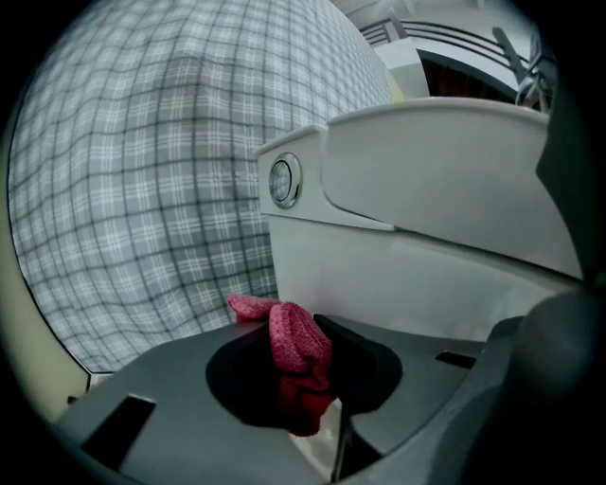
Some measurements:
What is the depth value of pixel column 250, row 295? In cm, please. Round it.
33cm

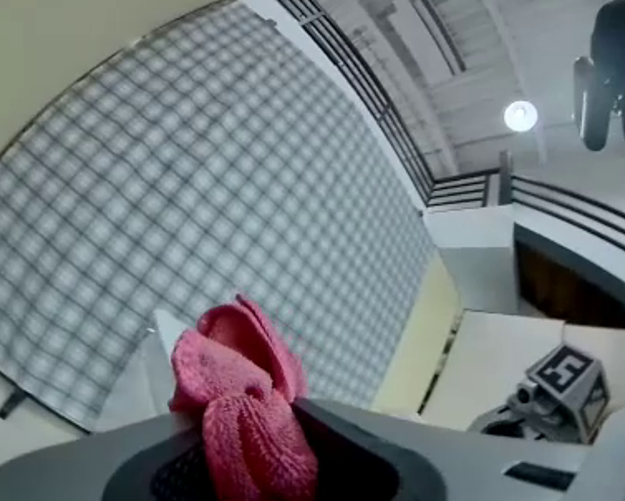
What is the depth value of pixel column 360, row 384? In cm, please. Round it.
120cm

